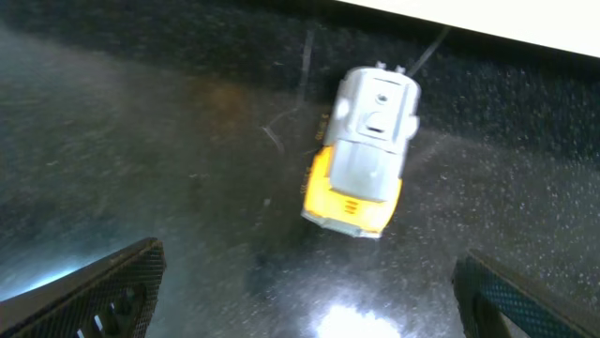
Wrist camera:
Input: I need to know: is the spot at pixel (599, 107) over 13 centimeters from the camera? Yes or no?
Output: yes
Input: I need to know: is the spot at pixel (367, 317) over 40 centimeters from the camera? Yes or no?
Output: no
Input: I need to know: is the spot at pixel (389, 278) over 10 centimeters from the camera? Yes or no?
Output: yes
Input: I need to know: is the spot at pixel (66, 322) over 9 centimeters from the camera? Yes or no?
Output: no
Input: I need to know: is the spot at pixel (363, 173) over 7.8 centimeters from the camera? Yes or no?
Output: yes
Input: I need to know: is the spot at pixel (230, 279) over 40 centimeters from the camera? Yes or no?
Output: no
